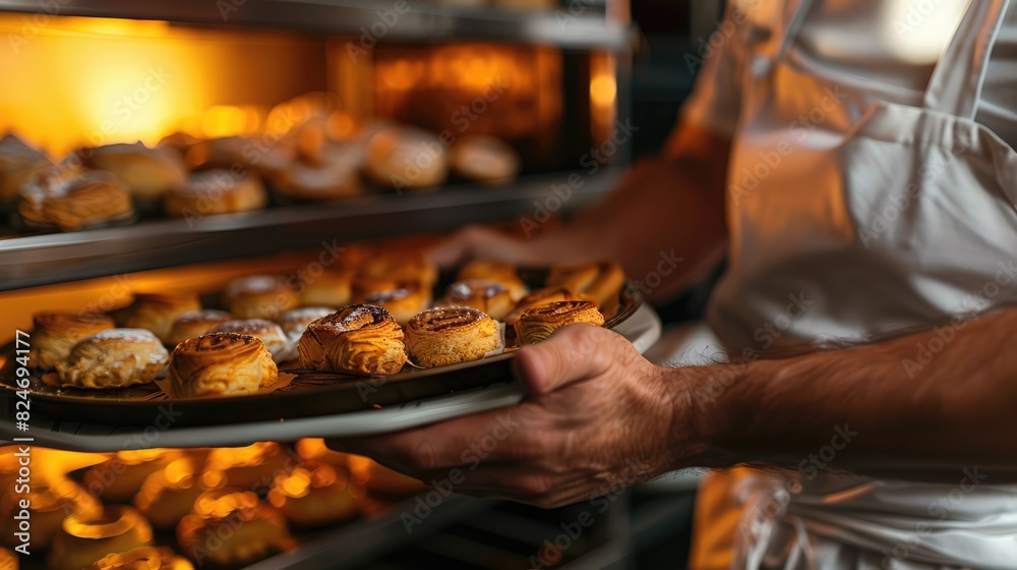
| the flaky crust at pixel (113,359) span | 5.8 cm. |
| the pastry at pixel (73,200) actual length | 7.2 cm. |
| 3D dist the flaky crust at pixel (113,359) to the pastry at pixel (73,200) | 18.9 cm. |
